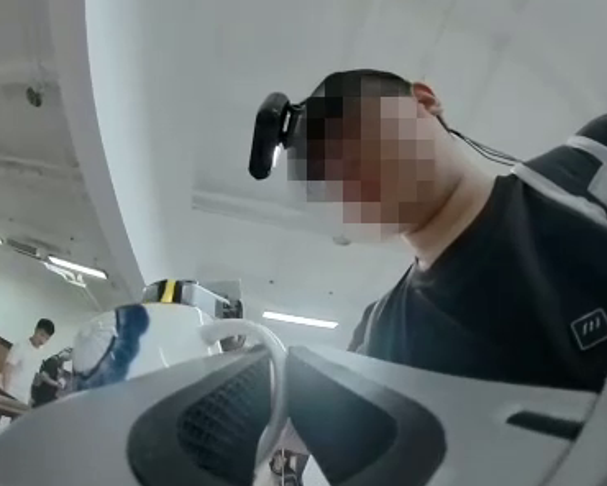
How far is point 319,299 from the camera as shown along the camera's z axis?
14.438 ft

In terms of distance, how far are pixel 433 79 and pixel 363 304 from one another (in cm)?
365.3

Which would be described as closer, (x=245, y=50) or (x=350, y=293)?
(x=245, y=50)

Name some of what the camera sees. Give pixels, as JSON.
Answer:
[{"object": "white handle", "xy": [279, 378]}]

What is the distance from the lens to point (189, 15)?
1.291 meters

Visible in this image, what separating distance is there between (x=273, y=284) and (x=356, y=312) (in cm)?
172.1

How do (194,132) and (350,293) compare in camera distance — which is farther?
(350,293)

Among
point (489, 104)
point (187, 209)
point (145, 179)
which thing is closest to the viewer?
point (145, 179)

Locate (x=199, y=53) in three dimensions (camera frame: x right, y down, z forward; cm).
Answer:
(-85.6, -161.4, 165.3)

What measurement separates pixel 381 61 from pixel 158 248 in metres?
2.572

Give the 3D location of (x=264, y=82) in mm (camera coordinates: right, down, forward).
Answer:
(-323, -1431, 1940)

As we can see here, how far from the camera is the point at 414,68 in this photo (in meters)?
1.768

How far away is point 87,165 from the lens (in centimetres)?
99.0

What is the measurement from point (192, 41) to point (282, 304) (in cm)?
412.7

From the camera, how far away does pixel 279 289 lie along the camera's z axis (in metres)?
4.223

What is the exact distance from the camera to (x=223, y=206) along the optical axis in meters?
2.882

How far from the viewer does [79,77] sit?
0.668 metres

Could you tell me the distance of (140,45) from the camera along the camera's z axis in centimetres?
94.7
